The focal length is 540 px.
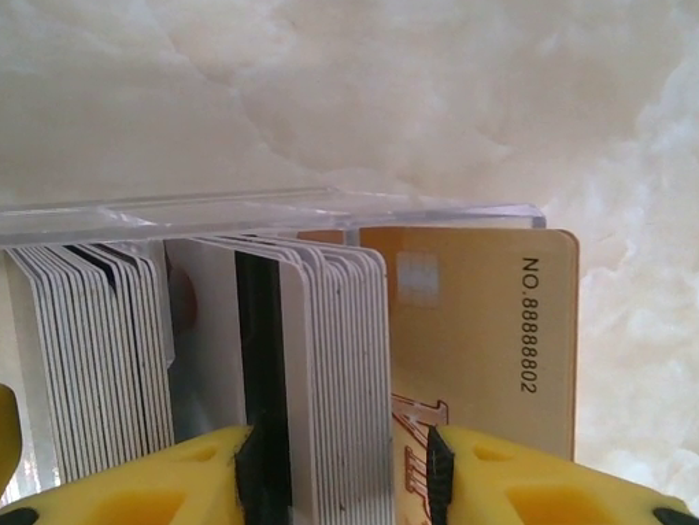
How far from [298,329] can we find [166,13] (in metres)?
0.095

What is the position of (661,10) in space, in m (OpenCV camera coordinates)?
(0.099, -0.080, 0.168)

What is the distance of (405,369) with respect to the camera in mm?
109

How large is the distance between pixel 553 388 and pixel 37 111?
12.9 cm

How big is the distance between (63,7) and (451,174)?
0.109m

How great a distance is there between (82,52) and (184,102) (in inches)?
1.01

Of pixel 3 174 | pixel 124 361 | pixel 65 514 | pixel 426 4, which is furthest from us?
pixel 426 4

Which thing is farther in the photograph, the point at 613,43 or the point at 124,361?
the point at 613,43

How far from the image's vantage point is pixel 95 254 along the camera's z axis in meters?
0.089

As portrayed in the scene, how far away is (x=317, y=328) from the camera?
0.265 feet

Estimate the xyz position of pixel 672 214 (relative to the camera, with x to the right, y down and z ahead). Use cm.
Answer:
(10.9, -1.6, 18.2)

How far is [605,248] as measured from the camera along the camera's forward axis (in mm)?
177

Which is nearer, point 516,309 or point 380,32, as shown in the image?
point 516,309

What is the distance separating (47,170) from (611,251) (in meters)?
0.169

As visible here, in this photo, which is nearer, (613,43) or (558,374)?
(558,374)

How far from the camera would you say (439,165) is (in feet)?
0.513

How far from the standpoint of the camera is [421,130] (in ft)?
0.502

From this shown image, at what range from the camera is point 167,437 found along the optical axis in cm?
9.1

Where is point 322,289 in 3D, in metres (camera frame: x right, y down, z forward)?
(-0.004, 0.004, 0.081)

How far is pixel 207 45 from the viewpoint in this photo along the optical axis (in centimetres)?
13.4

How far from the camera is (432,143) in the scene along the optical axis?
15.5 centimetres

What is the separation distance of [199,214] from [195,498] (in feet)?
0.275

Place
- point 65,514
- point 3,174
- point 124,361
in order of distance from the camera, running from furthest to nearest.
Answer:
1. point 3,174
2. point 124,361
3. point 65,514
